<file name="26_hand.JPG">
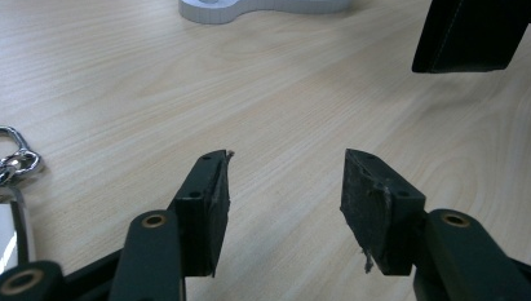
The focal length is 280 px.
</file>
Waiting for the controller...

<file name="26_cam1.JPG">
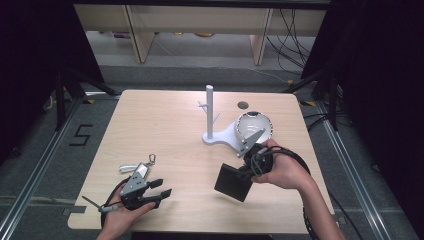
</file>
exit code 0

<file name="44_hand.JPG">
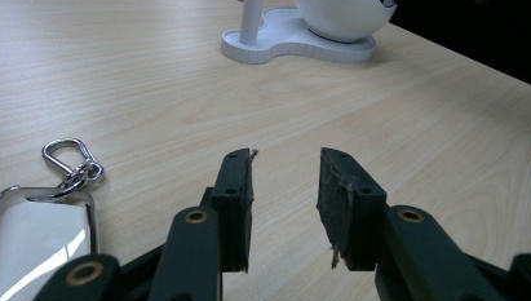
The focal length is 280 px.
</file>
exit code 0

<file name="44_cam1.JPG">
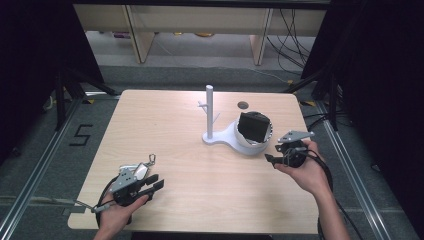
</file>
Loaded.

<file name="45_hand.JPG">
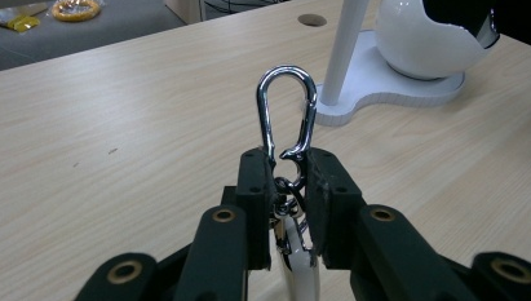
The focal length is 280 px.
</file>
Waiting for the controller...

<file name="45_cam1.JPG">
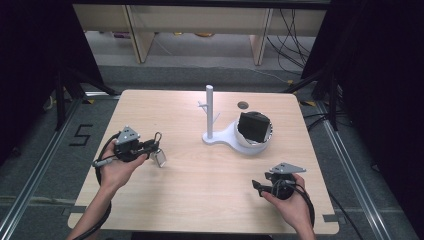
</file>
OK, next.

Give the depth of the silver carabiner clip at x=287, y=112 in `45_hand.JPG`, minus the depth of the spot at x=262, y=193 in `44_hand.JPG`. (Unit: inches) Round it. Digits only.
5
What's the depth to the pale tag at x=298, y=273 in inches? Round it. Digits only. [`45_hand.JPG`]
4
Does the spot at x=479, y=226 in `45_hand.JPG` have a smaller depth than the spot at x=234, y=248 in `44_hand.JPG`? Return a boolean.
False
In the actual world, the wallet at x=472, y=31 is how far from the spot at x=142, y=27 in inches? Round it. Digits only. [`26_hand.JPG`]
10
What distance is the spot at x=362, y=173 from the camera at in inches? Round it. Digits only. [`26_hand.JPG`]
3
